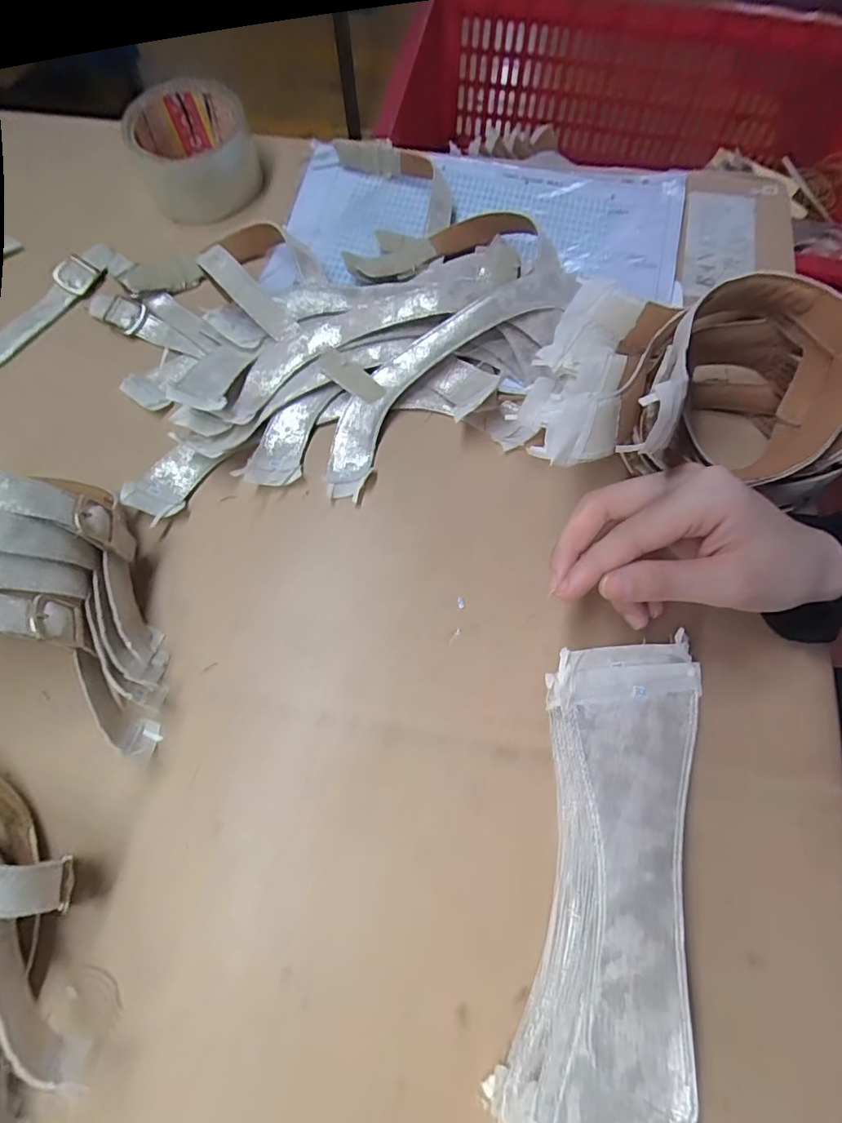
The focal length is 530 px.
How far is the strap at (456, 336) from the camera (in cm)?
34.7
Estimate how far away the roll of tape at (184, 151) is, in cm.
42.2
